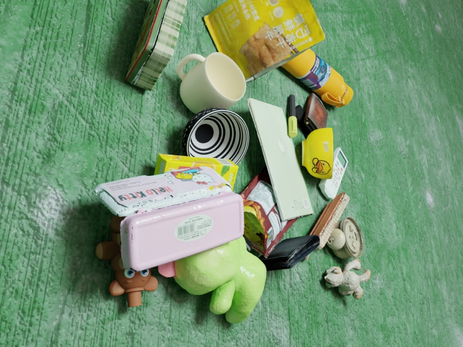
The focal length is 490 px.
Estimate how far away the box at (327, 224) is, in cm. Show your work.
Opposite edges: (348, 196), (317, 249)
True size ≈ 13.3 cm
Size in pixels = sqrt((348 - 317)^2 + (249 - 196)^2) = 61 px
Distance from the camera = focal length * true size / size in pixels = 490 * 13.3 / 61 = 106.8 cm
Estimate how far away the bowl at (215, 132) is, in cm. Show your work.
Opposite edges: (182, 137), (249, 137)
True size ≈ 12.0 cm
Size in pixels = 249 - 182 = 67 px
Distance from the camera = focal length * true size / size in pixels = 490 * 12.0 / 67 = 87.8 cm
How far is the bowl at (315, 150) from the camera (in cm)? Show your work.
Opposite edges: (322, 128), (322, 179)
True size ≈ 11.6 cm
Size in pixels = 179 - 128 = 51 px
Distance from the camera = focal length * true size / size in pixels = 490 * 11.6 / 51 = 111.5 cm
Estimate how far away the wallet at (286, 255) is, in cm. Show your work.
Opposite edges: (266, 269), (317, 235)
True size ≈ 11.5 cm
Size in pixels = sqrt((317 - 266)^2 + (269 - 235)^2) = 61 px
Distance from the camera = focal length * true size / size in pixels = 490 * 11.5 / 61 = 92.4 cm
